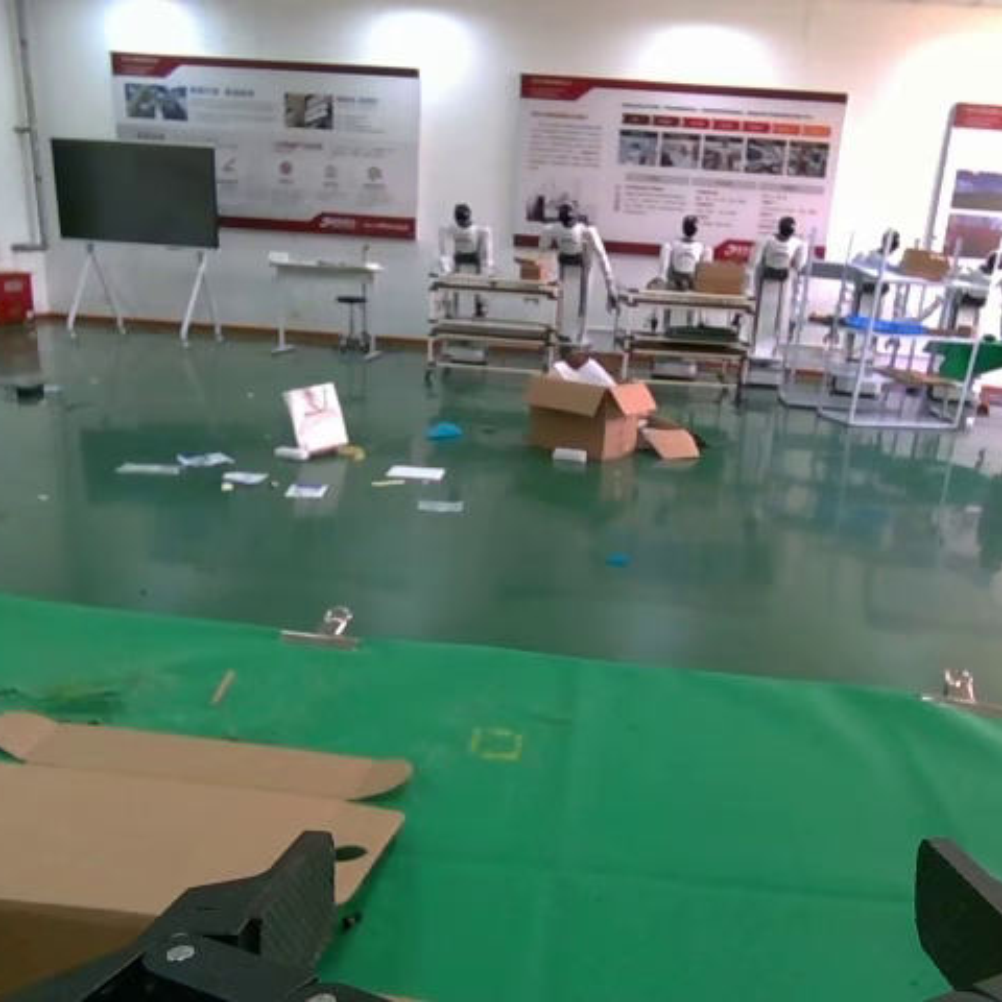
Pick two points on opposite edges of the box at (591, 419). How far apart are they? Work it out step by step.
Actual size ≈ 59.3 cm
Edge pixels: (529, 414), (637, 423)
Size in pixels = √((637 - 529)² + (423 - 414)²) = 108 px
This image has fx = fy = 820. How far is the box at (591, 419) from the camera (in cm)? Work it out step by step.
Depth = focal length × actual size / size in pixels = 820 × 59.3 / 108 = 450.2 cm
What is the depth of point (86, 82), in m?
6.872
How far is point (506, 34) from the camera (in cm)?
684.6
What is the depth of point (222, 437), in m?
4.311
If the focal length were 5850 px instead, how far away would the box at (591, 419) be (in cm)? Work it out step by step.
Depth = focal length × actual size / size in pixels = 5850 × 59.3 / 108 = 3212.1 cm
